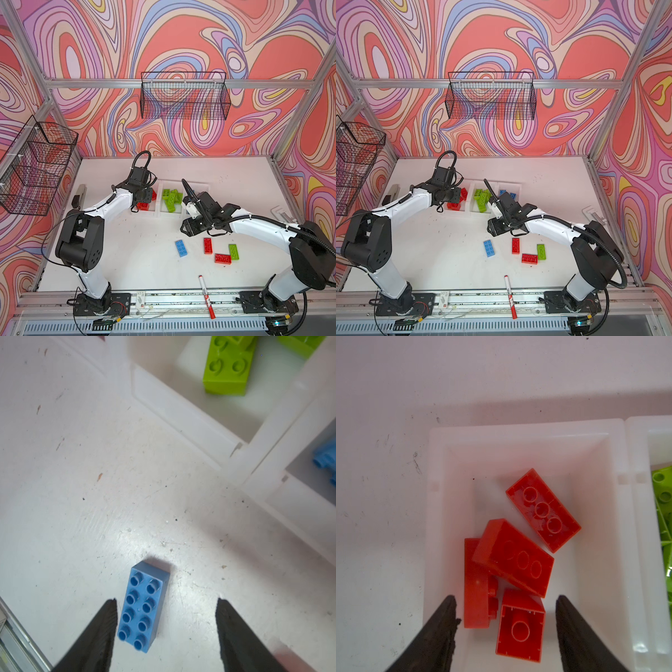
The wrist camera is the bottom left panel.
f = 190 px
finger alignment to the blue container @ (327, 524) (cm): right by 8.8; up by 3.3
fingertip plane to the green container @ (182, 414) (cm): 7.7
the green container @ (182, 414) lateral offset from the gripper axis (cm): right by 1.4
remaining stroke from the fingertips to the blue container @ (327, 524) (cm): 2.1
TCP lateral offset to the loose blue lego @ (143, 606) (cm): left by 1.5
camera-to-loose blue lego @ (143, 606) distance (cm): 15.8
